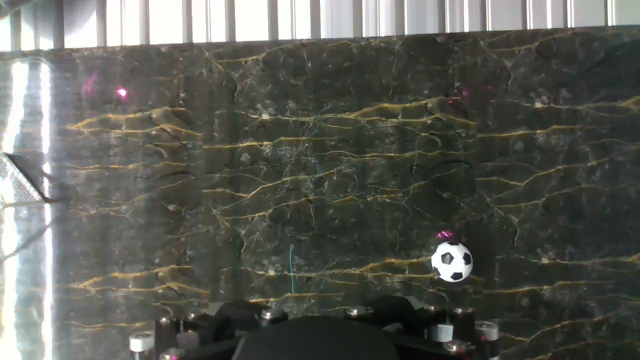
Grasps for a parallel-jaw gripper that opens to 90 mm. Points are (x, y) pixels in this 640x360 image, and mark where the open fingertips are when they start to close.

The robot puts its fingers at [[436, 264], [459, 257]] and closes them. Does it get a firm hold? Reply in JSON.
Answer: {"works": false, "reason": "too_narrow"}

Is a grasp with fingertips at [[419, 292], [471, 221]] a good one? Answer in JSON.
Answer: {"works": true}

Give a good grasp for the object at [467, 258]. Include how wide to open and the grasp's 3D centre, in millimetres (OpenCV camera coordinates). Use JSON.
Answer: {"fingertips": [[431, 284], [463, 232]], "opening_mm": 57, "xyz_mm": [115, 76, 420]}

